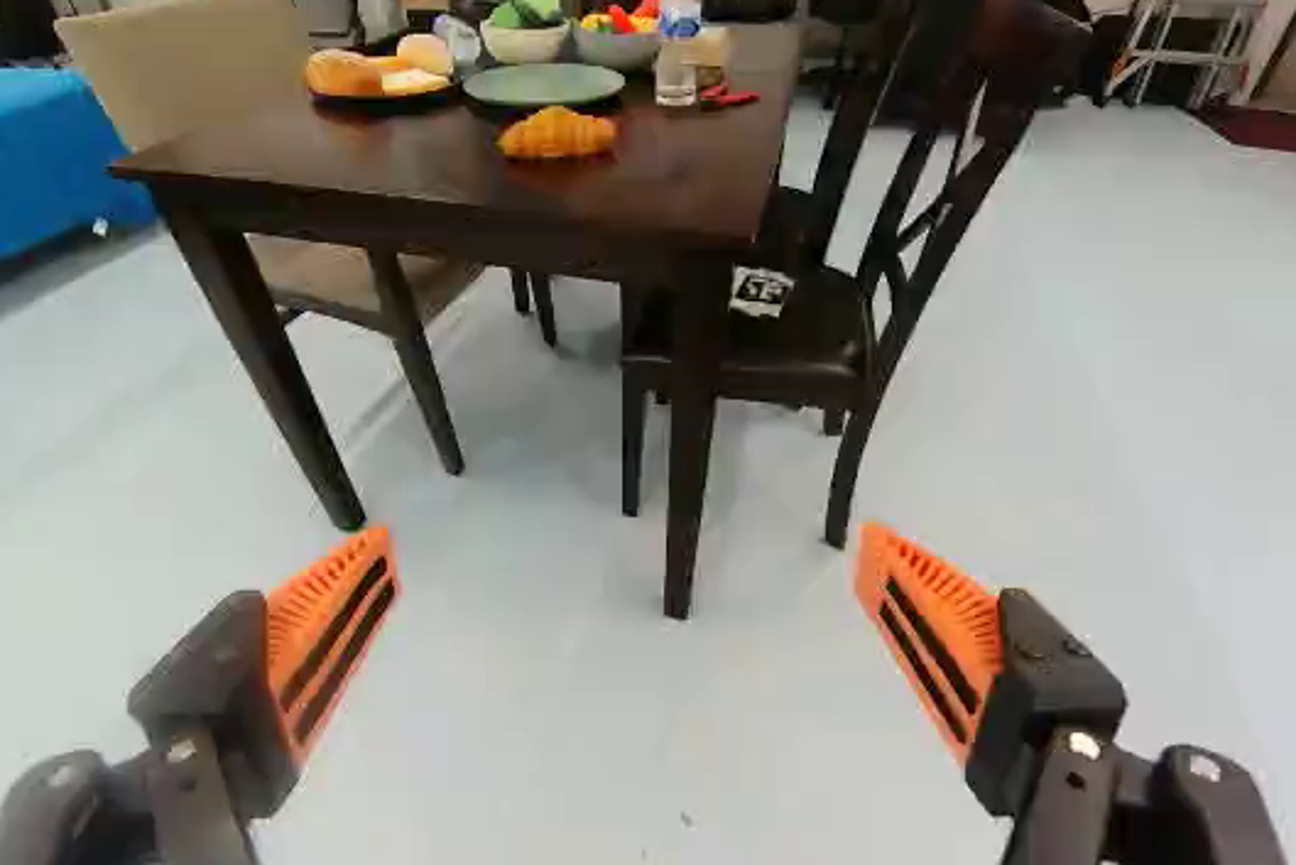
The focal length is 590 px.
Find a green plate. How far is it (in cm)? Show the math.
Pixel: (523, 86)
Edges: (464, 85), (623, 85)
Size in the image = 623 - 464 = 159 px
Actual size ≈ 24.9 cm
Depth = focal length * actual size / size in the image = 590 * 24.9 / 159 = 92.4 cm
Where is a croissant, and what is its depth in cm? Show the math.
Pixel: (557, 131)
Edges: (505, 132), (616, 132)
Size in the image = 616 - 505 = 111 px
Actual size ≈ 13.3 cm
Depth = focal length * actual size / size in the image = 590 * 13.3 / 111 = 70.7 cm
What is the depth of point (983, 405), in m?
1.426
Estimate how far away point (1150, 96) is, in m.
3.511
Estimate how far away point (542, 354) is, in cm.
160.4
